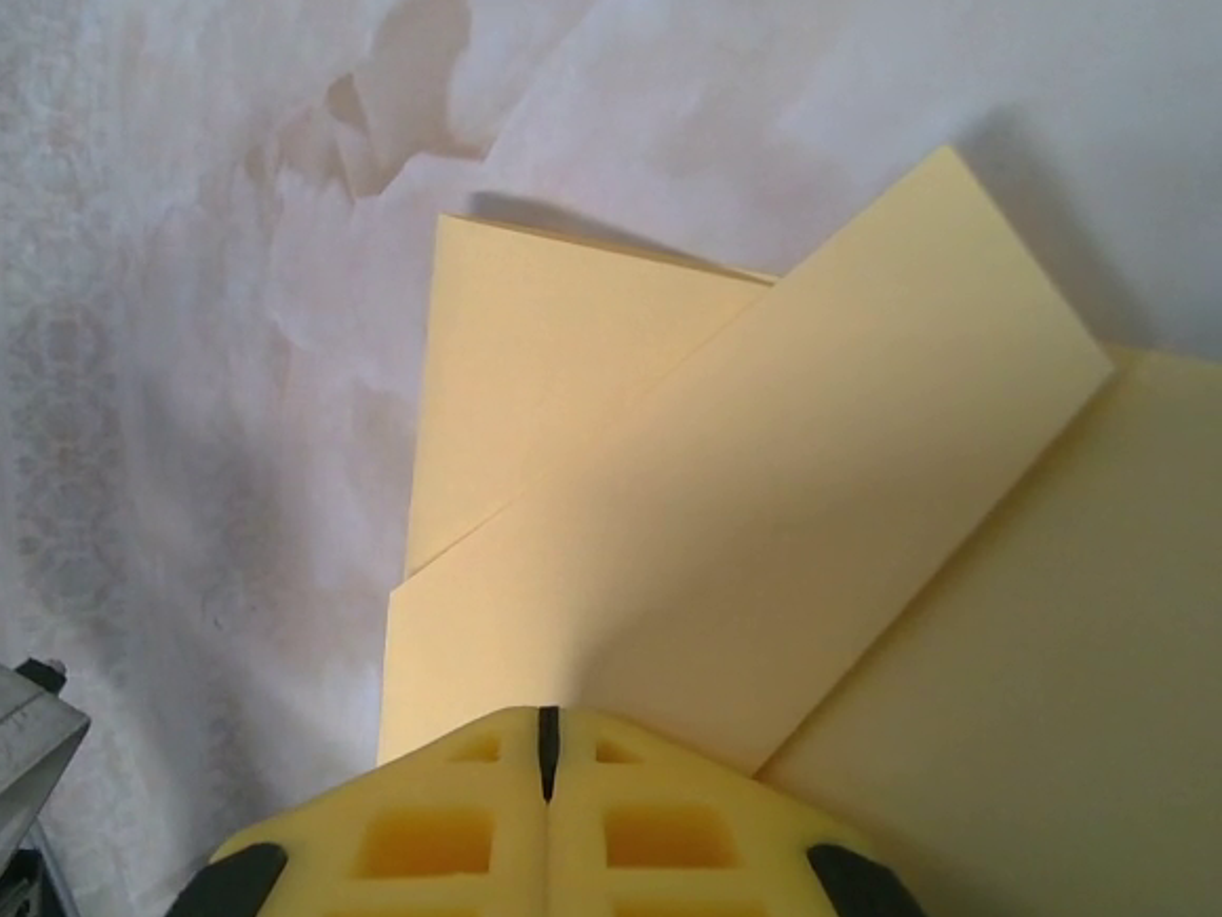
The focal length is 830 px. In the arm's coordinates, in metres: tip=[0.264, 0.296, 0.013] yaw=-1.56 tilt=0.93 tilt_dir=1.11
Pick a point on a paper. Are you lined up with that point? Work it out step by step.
Paper: pixel (690, 580)
Going straight down, the gripper lands at: (590, 740)
Gap right in the image ≈ 0.015 m
Gap up in the image ≈ 0.023 m
Image right, in the arm's axes = (cos(yaw), sin(yaw)) = (cos(-1.56), sin(-1.56)) = (0.011, -1.000)
Image up, in the arm's axes = (-sin(yaw), cos(yaw)) = (1.000, 0.011)
Move = gap right · image right + gap up · image up = 0.015 · (0.011, -1.000) + 0.023 · (1.000, 0.011) = (0.023, -0.015) m
New position = tip + move = (0.264, 0.296) + (0.023, -0.015) = (0.287, 0.281) m
Length of the move = √(0.023² + (-0.015)²) = 0.027 m
Lined up (within 0.02 m)? 0.027 ≥ 0.02, so no
